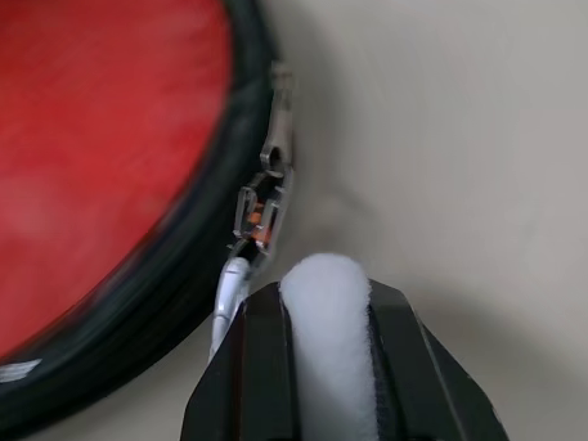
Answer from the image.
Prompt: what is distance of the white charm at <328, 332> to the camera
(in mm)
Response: The depth is 73 mm.

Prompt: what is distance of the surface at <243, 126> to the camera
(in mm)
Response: The depth is 109 mm.

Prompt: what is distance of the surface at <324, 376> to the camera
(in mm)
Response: The depth is 70 mm.

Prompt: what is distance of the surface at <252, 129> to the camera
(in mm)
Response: The depth is 109 mm.

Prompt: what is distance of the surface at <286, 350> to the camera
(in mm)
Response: The depth is 68 mm.

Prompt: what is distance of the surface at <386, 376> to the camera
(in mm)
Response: The depth is 66 mm.

